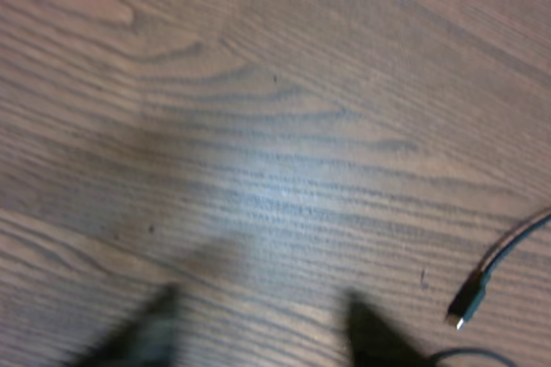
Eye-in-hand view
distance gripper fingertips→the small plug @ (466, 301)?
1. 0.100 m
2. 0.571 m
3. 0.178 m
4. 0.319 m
3. 0.178 m
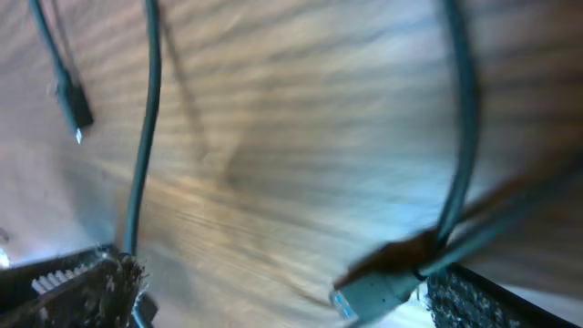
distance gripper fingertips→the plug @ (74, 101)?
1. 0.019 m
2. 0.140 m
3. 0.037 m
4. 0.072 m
2. 0.140 m
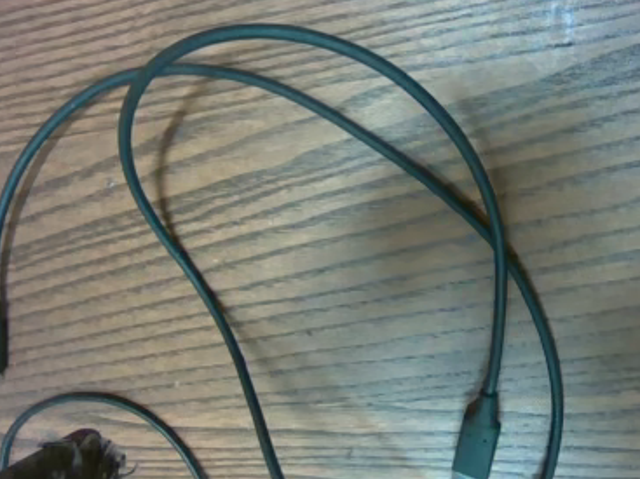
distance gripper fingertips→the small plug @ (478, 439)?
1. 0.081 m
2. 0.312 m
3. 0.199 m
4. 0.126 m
4. 0.126 m
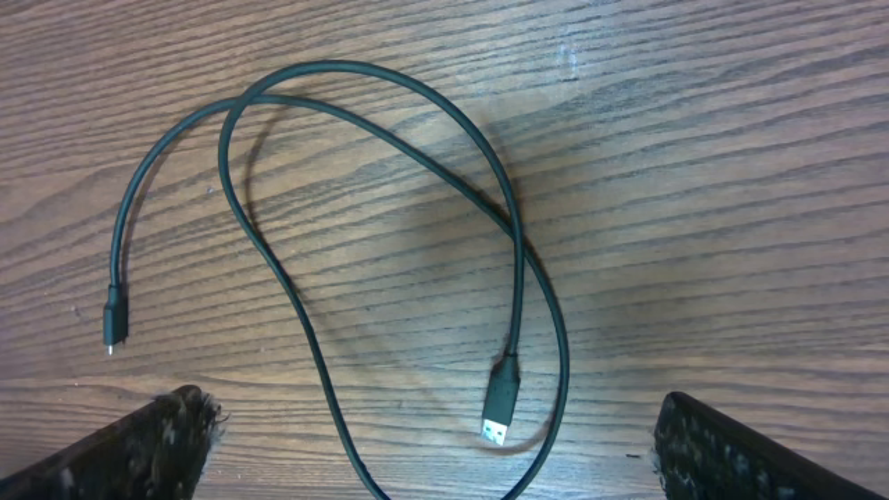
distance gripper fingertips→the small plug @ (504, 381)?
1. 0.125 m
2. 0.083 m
1. 0.125 m
